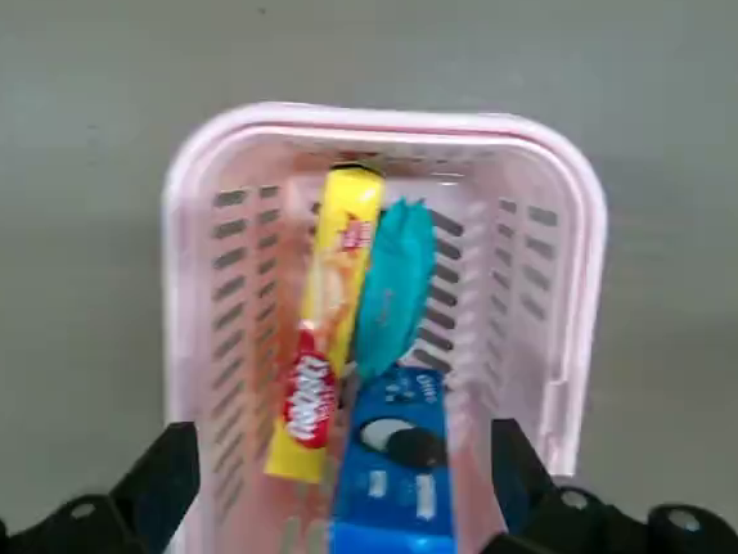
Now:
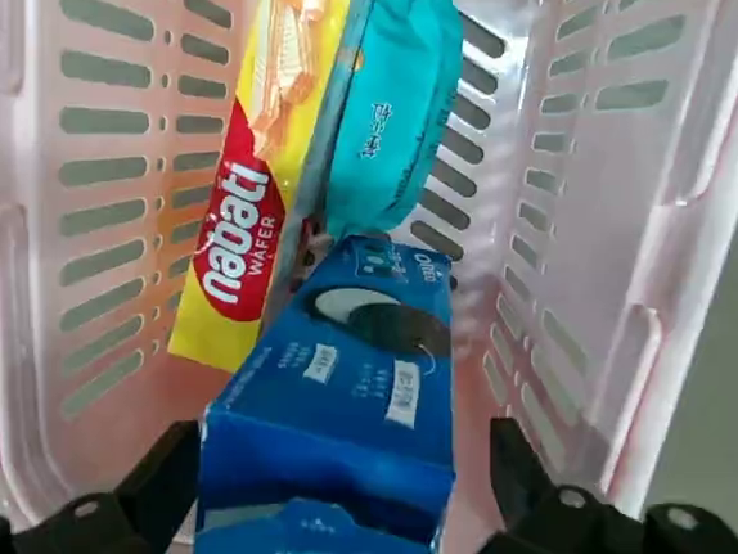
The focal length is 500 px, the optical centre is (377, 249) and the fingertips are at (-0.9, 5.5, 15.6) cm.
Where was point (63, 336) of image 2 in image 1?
[214, 478]
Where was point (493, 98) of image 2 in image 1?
[459, 262]
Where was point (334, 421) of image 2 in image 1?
[394, 520]
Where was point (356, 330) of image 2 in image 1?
[392, 455]
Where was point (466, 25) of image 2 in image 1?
[436, 217]
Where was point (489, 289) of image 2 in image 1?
[473, 393]
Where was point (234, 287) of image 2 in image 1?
[309, 429]
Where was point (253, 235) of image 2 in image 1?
[320, 397]
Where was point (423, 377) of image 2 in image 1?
[437, 484]
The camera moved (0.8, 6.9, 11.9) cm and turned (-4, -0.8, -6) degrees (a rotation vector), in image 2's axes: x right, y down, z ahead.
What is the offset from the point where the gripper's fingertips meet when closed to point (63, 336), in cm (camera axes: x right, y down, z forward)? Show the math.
Same point in image 1: (214, 478)
Lens distortion: small
Without the rotation = (214, 478) rotated by (4, 0.8, 6) degrees = (206, 419)
Parallax in x = 206 - 63 = 143 px
Pixels from centre = 206 - 377 = -171 px
Depth = (focal length * move right - pixels from centre * move ahead) / parallax = (500 * 0.8 - (-171) * 11.9) / 143 = (400 - (-2034.9)) / 143 = 2434.9 / 143 = 17.0 cm
Right of the camera = (x - centre x) * depth / focal length = (63 - 377) * 17.0 / 500 = -10.7 cm
Down from the camera = (y - centre y) * depth / focal length = (336 - 249) * 17.0 / 500 = 3.0 cm
Offset = (right, down, depth) - fingertips = (-10.7, 3.0, 17.0) - (-0.9, 5.5, 15.6) = (-9.8, -2.5, 1.4) cm
Between the fingers? no
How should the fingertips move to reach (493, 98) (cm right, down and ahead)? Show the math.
Same point in image 1: (459, 262)
Lens distortion: small
Without the rotation = (459, 262) rotated by (4, 0.8, 6) degrees = (466, 236)
Parallax in y = 236 - 98 = 138 px
Pixels from centre = 236 - 249 = -13 px
Depth = (focal length * move down - pixels from centre * move ahead) / parallax = (500 * 6.9 - (-13) * 11.9) / 138 = (3450 - (-154.7)) / 138 = 3604.7 / 138 = 26.1 cm
Right of the camera = (x - centre x) * depth / focal length = (493 - 377) * 26.1 / 500 = 6.1 cm
Down from the camera = (y - centre y) * depth / focal length = (98 - 249) * 26.1 / 500 = -7.9 cm
Offset = (right, down, depth) - fingertips = (6.1, -7.9, 26.1) - (-0.9, 5.5, 15.6) = (7.0, -13.4, 10.5) cm
Between the fingers? no
